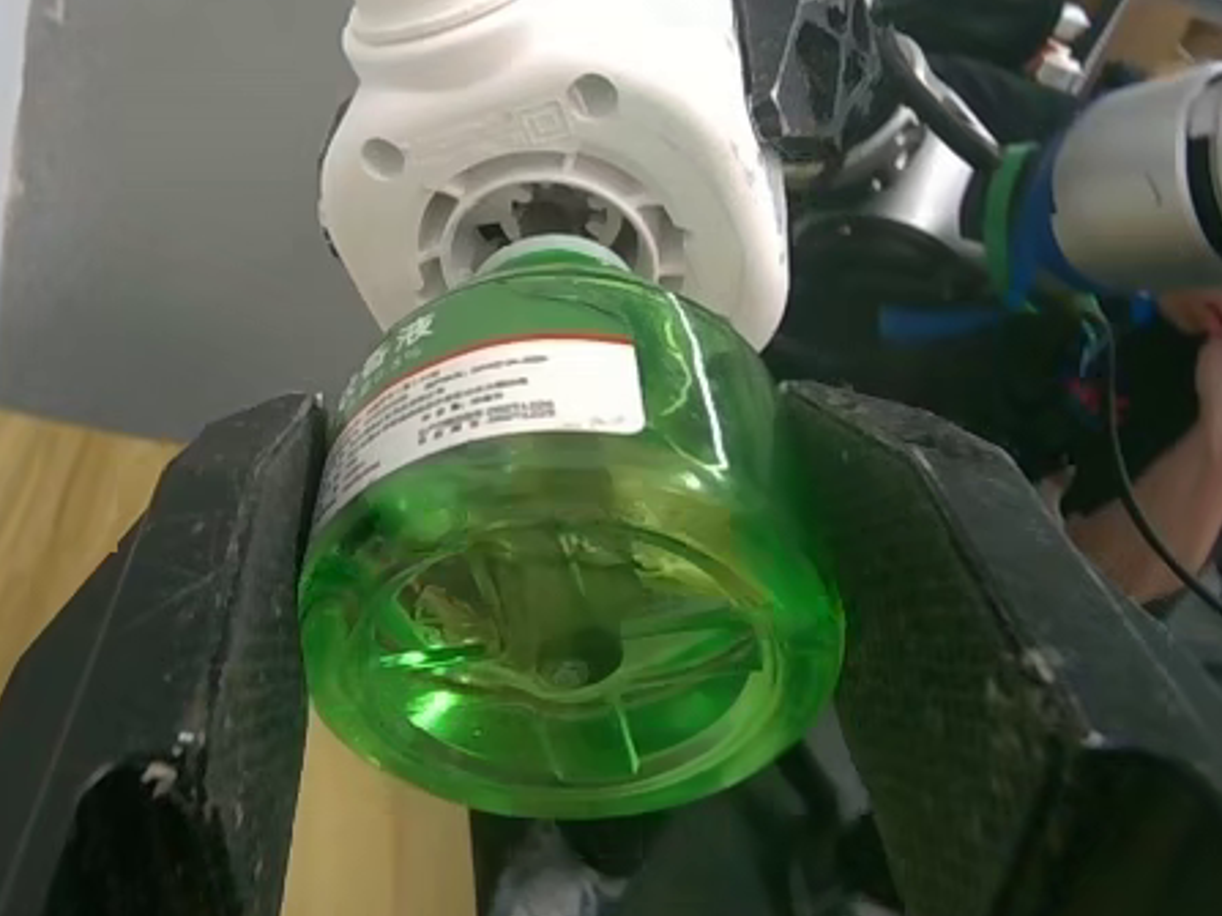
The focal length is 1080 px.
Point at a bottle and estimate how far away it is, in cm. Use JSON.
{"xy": [564, 529], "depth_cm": 7.9}
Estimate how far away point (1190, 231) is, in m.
0.286
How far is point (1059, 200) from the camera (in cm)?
31.5
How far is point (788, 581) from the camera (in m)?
0.081
